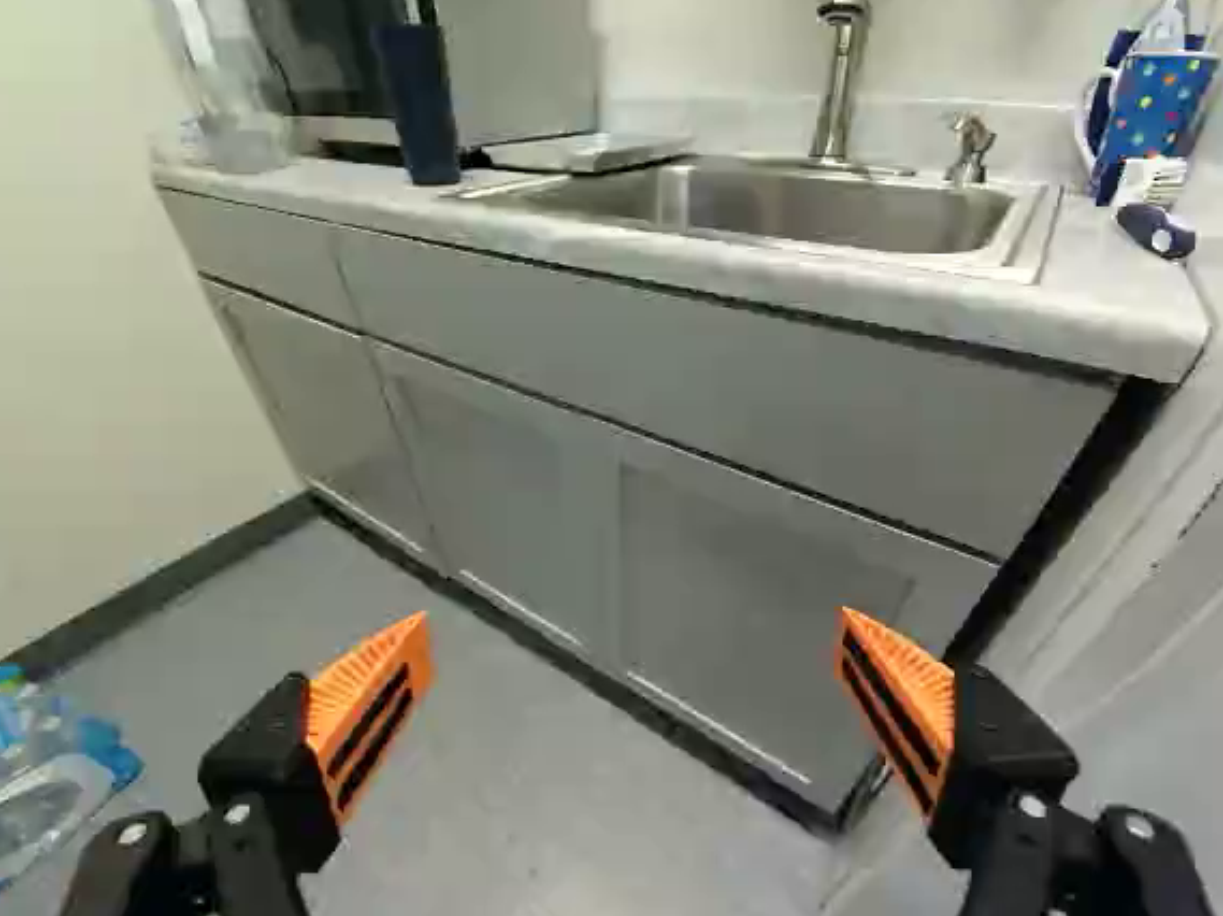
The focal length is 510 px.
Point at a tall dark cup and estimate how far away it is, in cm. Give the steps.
Position in the image: (413, 104)
Edge pixels: (391, 108), (450, 99)
Span in pixels = √((450 − 391)² + (108 − 99)²) = 60 px
True span ≈ 7.4 cm
Depth = focal length × true span / span in pixels = 510 × 7.4 / 60 = 62.9 cm
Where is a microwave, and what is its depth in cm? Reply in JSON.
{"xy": [495, 69], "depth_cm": 75.9}
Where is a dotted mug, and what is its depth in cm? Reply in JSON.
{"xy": [1161, 104], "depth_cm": 49.6}
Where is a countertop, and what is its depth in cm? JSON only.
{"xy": [1105, 297], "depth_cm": 31.3}
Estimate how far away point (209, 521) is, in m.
1.214
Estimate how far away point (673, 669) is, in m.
0.795
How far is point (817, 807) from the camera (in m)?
0.771
